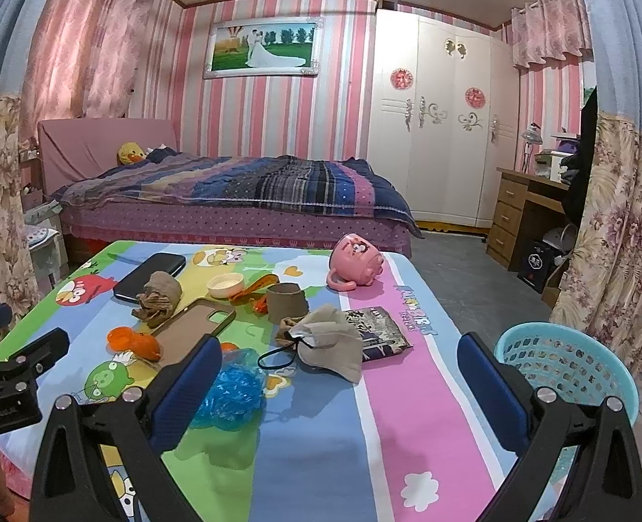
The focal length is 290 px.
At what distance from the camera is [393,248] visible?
1.211 m

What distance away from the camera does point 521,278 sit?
1689mm

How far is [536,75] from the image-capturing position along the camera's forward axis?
1.725 metres

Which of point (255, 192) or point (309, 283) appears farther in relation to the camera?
point (255, 192)

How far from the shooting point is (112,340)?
0.291m

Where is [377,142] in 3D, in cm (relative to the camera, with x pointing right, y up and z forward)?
(49.6, 104.7, 235.3)

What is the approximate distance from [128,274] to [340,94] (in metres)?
2.970

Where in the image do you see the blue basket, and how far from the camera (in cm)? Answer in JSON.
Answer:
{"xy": [569, 375], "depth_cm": 31.5}

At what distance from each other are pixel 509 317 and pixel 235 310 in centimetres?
142.2

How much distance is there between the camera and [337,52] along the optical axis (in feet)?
8.242

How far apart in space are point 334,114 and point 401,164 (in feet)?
3.295

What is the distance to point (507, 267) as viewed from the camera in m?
1.824

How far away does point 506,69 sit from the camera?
1958mm

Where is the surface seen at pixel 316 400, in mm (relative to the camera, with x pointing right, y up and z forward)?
(-6, -140, 264)

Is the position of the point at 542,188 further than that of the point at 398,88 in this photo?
No

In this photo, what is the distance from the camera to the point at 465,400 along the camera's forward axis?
253 mm

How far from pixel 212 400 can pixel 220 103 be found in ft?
10.994
